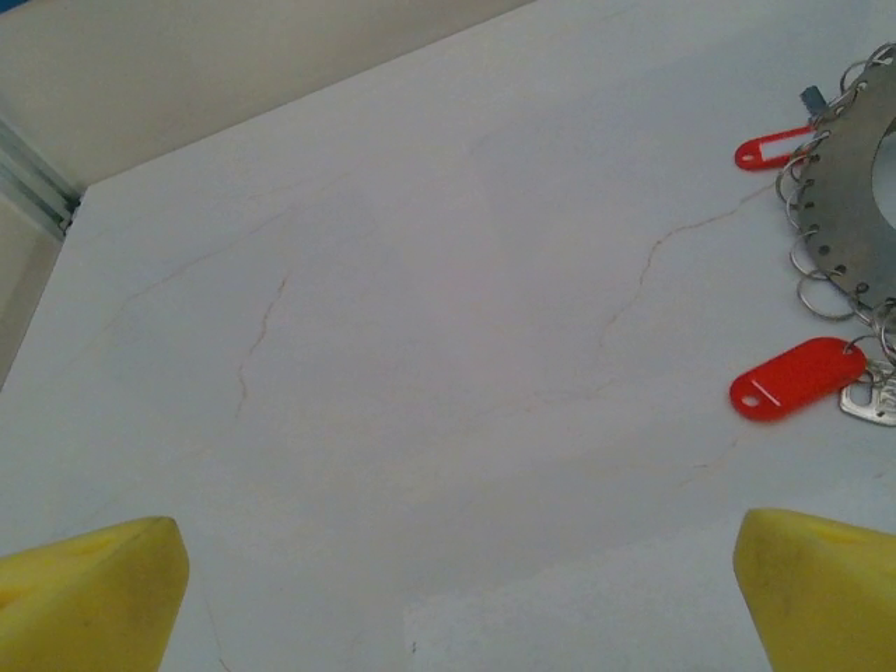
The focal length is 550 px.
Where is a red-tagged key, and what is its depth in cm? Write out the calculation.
Position in the image: (809, 371)
Opposite edges: (736, 408), (857, 348)
Apparent size = √((857 − 736)² + (408 − 348)²) = 135 px
Actual size ≈ 4.8 cm
Depth = focal length × actual size ÷ apparent size = 550 × 4.8 ÷ 135 = 19.6 cm
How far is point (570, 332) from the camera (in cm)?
24.6
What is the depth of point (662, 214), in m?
0.270
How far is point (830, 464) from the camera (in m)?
0.183
